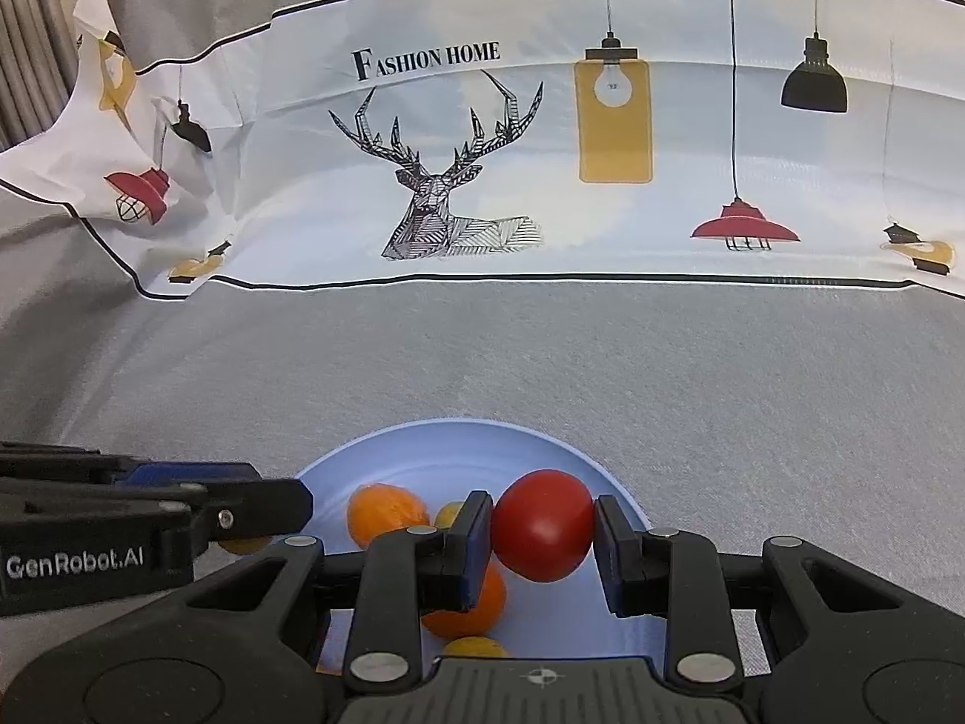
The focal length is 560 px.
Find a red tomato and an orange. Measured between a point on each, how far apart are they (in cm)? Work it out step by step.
Red tomato: pixel (542, 523), depth ≈ 13.3 cm
Orange: pixel (378, 507), depth ≈ 23.1 cm
Difference across the image ≈ 7.5 cm
Depth difference = 23.1 - 13.3 = 9.8 cm
Distance = √(difference across the image² + depth difference²) = √(7.5² + 9.8²) = 12.3 cm
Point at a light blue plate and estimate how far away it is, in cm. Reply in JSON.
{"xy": [439, 460], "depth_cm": 26.8}
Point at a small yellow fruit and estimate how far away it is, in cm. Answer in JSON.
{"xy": [473, 644], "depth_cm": 19.5}
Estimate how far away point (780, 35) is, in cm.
35.0
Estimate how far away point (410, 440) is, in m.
0.268
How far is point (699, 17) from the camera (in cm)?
35.8
